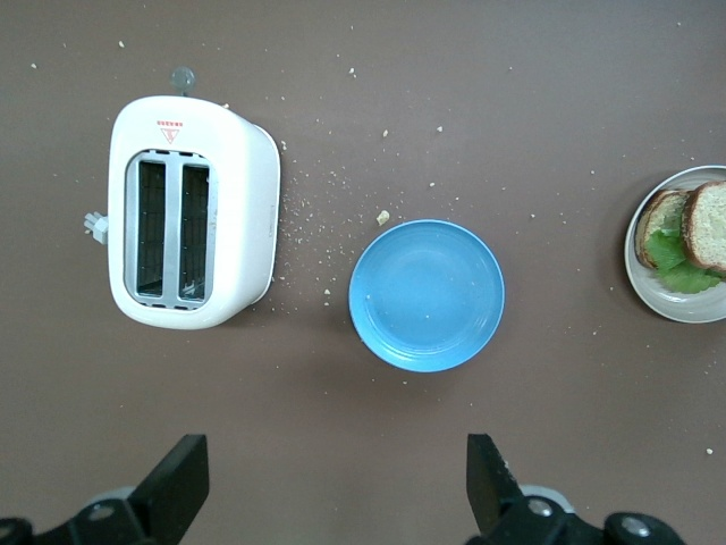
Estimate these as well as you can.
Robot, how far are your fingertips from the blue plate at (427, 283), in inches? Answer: 16.6 inches.
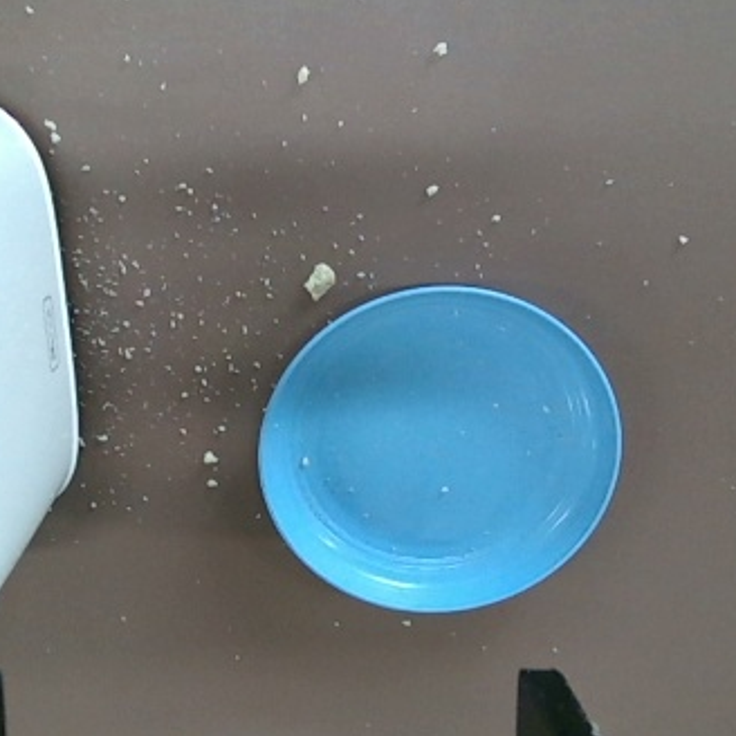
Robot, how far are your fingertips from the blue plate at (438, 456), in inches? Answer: 13.3 inches.
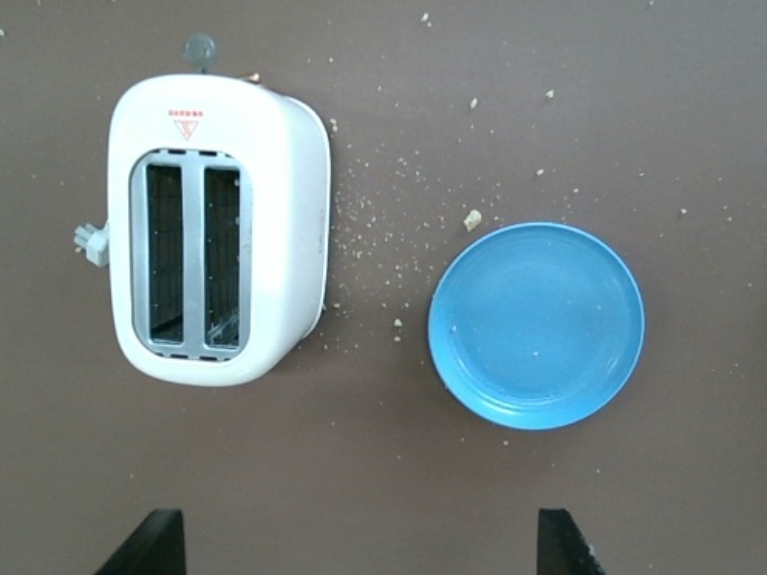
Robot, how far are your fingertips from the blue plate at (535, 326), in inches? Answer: 16.9 inches.
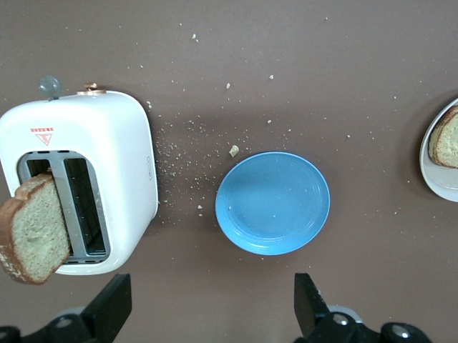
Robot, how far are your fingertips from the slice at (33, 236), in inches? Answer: 9.3 inches.
